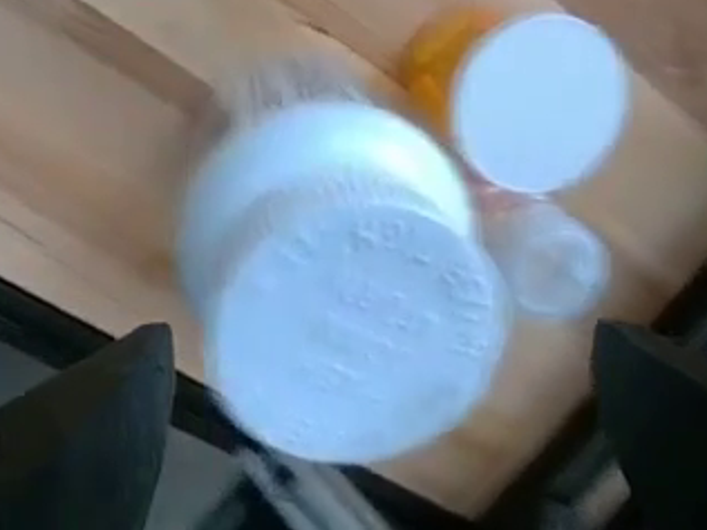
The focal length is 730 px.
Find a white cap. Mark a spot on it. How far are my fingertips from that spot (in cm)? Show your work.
Where the fingertips would meet: at (398, 348), depth ≈ 10.9 cm
White cap: at (542, 79), depth ≈ 17.8 cm
Forward = object depth - fingertip depth = 17.8 - 10.9 = 6.9 cm
Right of the fingertips ≈ 4.2 cm
Down from the fingertips ≈ -5.4 cm
Straight-line distance = sqrt(forward^2 + right^2 + down^2) = sqrt(6.9^2 + 4.2^2 + (-5.4)^2) = 9.7 cm
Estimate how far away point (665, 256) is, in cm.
27.4
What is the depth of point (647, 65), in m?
0.246
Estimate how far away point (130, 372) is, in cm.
8.7
